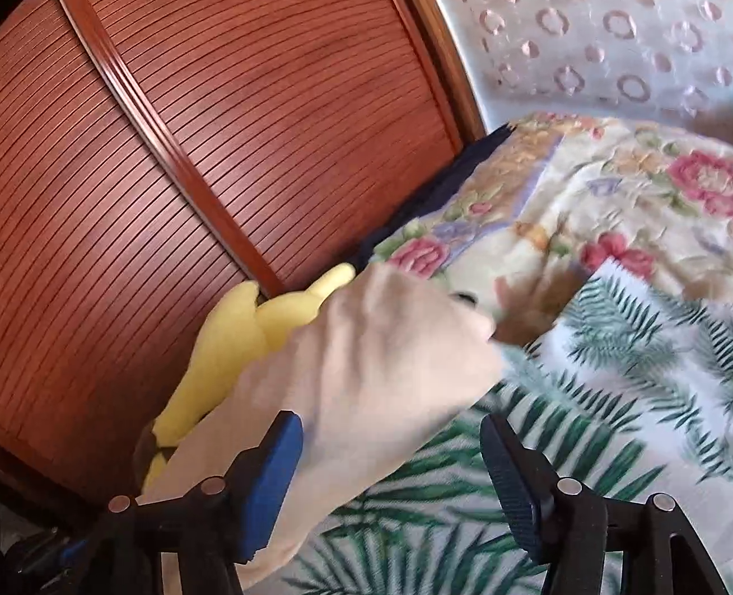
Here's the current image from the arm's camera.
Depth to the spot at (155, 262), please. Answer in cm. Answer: 55.3 centimetres
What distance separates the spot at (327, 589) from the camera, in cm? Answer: 11.2 centimetres
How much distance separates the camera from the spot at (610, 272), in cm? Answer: 42.1 centimetres
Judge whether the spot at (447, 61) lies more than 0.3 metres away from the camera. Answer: Yes
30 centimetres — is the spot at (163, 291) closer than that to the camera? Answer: No
